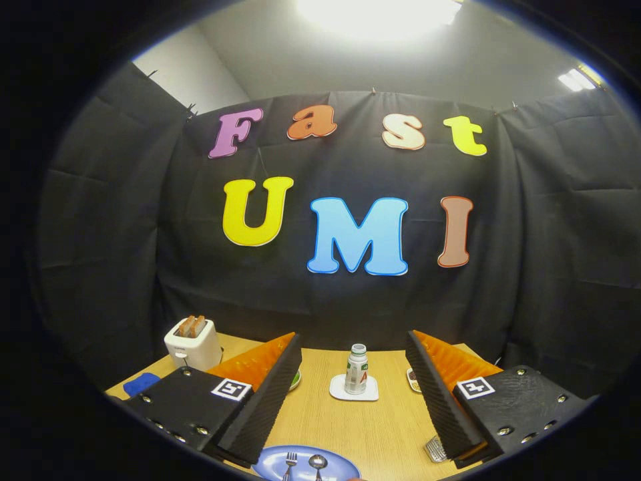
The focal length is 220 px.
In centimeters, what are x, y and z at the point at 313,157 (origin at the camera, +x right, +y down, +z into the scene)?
(-3.6, -35.4, 77.2)

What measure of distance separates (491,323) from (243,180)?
47.74 inches

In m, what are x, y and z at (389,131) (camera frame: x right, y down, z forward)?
(0.249, -0.493, 0.729)

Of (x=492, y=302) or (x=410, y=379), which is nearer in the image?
(x=410, y=379)

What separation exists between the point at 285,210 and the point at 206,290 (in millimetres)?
517

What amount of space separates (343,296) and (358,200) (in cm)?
39.0

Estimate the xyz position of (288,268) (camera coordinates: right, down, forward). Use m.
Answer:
(-0.118, 0.112, 0.776)

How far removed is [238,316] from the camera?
80.9 cm

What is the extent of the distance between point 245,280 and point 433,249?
28.09 inches

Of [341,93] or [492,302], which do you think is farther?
[341,93]

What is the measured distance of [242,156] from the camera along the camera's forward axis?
0.821 metres

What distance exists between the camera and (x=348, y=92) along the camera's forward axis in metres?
0.759

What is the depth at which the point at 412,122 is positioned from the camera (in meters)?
0.715

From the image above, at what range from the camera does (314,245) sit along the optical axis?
30.06 inches

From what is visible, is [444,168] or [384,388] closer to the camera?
[384,388]

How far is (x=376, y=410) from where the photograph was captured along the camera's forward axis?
14.90 inches

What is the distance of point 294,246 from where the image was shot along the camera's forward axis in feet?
2.539

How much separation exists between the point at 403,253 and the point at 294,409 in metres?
0.662

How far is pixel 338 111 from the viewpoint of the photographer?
762 mm

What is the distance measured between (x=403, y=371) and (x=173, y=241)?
111.6 centimetres

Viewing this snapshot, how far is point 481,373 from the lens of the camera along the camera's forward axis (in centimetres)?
6.5
